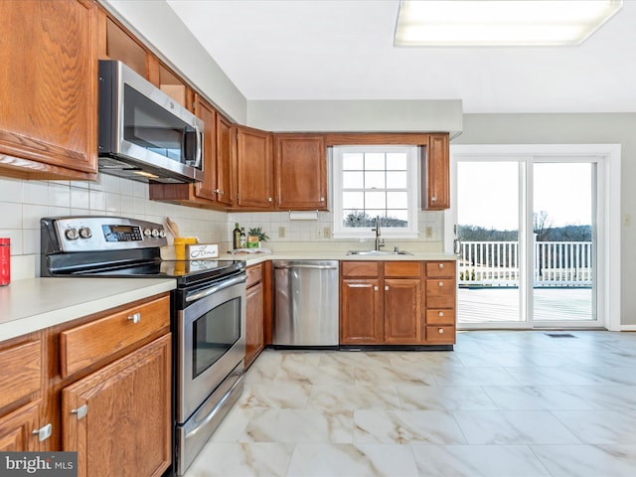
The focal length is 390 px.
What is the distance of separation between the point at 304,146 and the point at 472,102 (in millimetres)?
1729

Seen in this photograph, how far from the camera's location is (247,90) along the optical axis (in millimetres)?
3564

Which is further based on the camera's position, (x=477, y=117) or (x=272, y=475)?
(x=477, y=117)

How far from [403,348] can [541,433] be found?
4.99 ft

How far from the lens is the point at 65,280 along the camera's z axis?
1.59 m

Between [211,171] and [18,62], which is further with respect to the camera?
[211,171]

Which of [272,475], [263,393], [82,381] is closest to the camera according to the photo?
[82,381]

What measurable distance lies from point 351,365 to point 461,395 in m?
0.89

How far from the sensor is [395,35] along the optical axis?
2359mm

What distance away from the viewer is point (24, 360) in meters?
0.91

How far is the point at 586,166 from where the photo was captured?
14.1 feet

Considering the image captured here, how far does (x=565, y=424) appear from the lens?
2109 mm

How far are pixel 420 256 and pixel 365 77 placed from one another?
163cm

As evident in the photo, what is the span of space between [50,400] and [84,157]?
3.14ft

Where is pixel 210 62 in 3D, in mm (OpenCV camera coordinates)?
(-793, -1298, 2838)

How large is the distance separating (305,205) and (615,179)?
3.34 meters

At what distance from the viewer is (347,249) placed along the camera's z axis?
4.11 meters

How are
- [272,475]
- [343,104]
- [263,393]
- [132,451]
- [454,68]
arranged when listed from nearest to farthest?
[132,451] → [272,475] → [263,393] → [454,68] → [343,104]

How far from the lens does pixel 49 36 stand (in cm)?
135

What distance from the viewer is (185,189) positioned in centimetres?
264

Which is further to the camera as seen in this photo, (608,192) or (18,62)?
(608,192)

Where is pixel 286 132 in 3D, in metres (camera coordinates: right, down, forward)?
(-0.31, -1.05, 3.82)

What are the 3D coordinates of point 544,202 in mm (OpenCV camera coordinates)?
(2523, -405, 4305)
